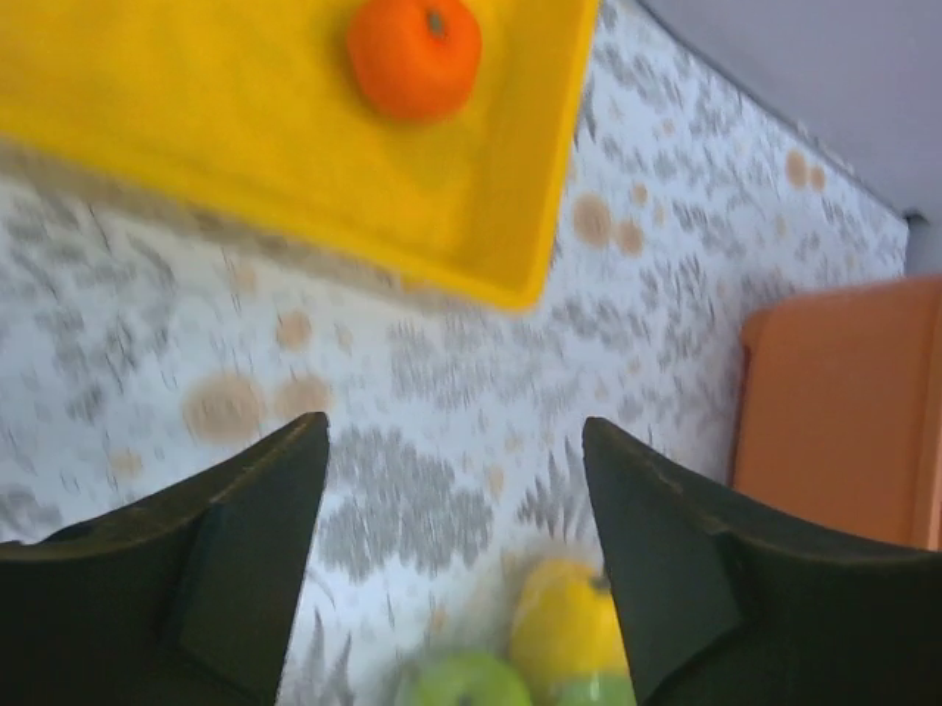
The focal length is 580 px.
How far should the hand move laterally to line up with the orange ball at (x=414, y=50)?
Left: 2.3cm.
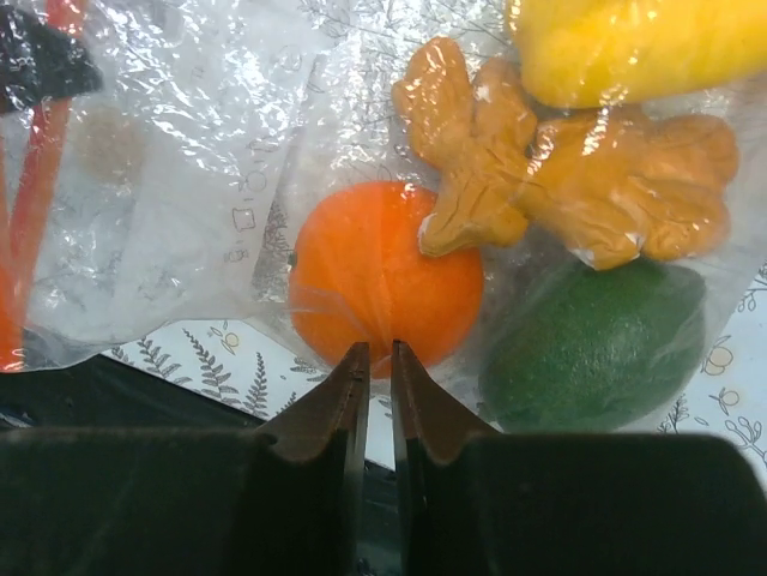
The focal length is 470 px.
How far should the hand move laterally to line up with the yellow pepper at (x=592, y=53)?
Right: 6.5cm.
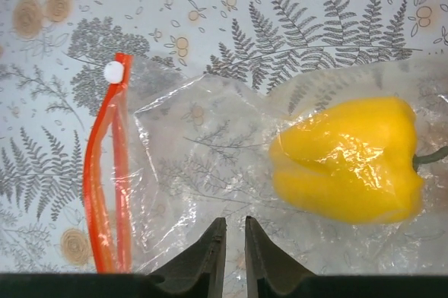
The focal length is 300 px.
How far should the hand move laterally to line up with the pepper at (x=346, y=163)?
Right: 5.5cm.
